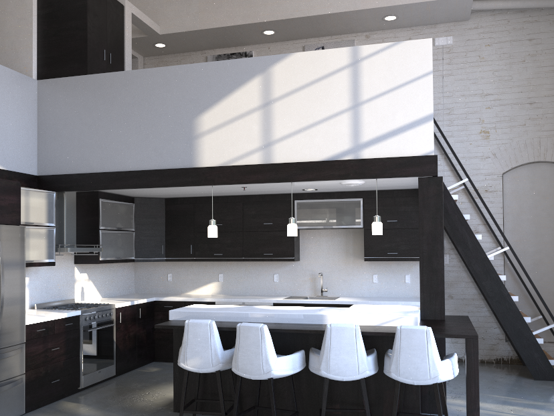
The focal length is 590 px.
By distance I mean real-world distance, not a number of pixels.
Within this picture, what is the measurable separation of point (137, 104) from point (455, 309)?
492 centimetres

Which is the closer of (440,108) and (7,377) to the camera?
(7,377)

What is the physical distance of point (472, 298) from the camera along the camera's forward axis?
8027 mm

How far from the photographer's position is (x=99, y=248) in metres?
7.01

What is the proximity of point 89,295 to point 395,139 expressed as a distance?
4462mm

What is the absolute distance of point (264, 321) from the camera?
533 cm

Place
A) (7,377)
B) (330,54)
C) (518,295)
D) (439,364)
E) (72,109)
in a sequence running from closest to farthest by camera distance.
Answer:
(439,364) → (7,377) → (330,54) → (72,109) → (518,295)

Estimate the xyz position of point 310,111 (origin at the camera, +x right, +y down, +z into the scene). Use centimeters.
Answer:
(33, -95, 595)

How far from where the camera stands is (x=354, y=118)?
5.83 metres

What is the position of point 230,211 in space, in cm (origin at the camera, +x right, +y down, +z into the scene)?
(-65, 5, 820)

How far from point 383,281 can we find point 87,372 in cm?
392

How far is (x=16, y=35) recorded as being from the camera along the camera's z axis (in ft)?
22.5

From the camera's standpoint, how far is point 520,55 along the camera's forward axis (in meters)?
8.09

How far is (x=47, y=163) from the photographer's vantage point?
6.69 metres

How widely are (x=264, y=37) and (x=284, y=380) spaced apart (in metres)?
5.33

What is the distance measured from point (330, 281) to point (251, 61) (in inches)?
131

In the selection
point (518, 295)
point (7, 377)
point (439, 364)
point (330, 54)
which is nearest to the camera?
point (439, 364)

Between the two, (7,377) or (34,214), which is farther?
(34,214)

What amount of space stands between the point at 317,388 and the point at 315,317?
0.62 m

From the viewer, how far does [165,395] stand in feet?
20.1

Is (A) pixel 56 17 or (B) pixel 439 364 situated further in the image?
(A) pixel 56 17

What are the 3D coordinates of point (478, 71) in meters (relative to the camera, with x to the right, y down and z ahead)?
(2.70, -1.83, 8.21)

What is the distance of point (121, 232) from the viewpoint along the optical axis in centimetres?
783
